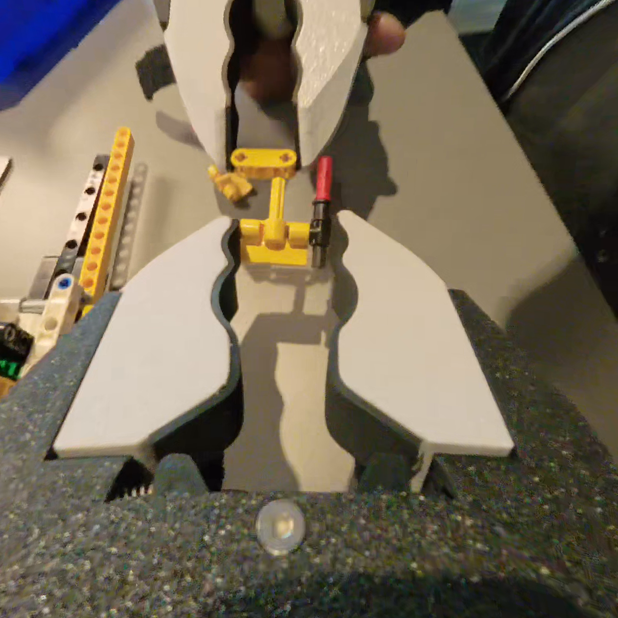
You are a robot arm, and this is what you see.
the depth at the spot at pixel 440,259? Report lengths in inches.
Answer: 8.0 inches
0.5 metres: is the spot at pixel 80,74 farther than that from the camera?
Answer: no
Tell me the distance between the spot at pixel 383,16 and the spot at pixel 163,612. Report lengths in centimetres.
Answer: 18.2 centimetres
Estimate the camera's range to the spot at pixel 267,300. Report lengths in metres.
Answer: 0.192 metres
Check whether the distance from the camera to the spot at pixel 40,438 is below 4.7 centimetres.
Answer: no
